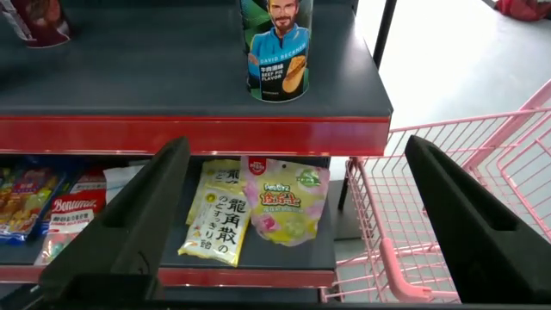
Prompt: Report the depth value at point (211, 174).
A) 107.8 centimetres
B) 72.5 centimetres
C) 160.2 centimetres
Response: B

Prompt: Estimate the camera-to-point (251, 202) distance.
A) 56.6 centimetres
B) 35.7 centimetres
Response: A

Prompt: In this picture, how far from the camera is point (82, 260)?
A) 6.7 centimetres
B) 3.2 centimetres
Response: A

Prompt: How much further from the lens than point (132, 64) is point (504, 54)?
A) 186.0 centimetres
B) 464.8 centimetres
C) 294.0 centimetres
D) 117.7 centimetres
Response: A

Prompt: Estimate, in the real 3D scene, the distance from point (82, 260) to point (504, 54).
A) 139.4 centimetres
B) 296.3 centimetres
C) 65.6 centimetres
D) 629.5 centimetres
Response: B

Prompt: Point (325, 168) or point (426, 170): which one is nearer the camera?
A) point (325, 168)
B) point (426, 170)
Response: B

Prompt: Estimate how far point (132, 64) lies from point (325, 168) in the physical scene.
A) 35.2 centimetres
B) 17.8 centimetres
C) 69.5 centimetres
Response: A

